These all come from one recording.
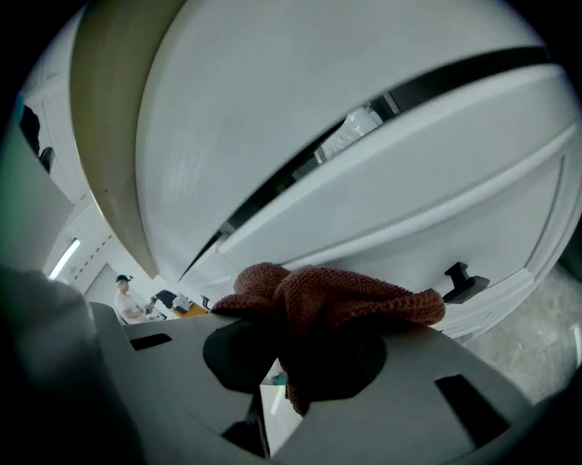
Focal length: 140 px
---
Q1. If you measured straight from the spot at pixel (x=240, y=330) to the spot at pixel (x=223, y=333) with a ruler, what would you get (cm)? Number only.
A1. 1.0

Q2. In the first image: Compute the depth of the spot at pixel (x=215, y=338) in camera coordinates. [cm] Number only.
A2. 4.8

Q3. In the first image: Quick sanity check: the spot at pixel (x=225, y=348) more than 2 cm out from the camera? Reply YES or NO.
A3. YES

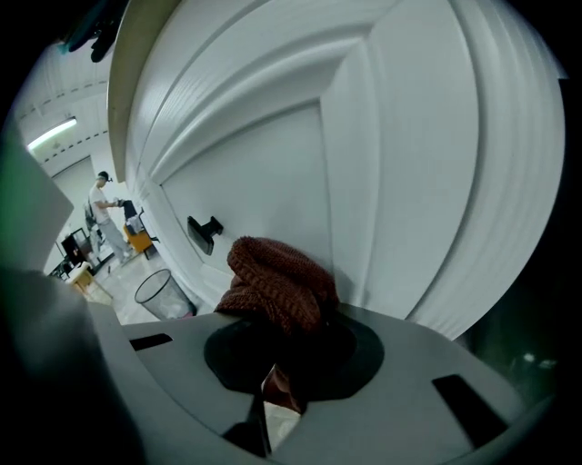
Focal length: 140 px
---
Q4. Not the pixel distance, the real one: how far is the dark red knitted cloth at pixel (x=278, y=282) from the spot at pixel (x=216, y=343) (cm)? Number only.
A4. 4.7

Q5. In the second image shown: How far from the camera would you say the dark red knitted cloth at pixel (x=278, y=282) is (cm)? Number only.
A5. 8.2

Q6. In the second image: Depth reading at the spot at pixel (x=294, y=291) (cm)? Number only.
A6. 8.1

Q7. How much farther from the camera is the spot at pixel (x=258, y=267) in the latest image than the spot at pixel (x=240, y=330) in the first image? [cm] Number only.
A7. 2.6

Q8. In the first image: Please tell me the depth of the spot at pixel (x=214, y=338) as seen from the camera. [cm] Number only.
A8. 4.8

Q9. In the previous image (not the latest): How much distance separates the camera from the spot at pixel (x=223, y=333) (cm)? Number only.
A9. 5.3

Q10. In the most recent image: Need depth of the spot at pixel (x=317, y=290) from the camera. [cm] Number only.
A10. 8.6

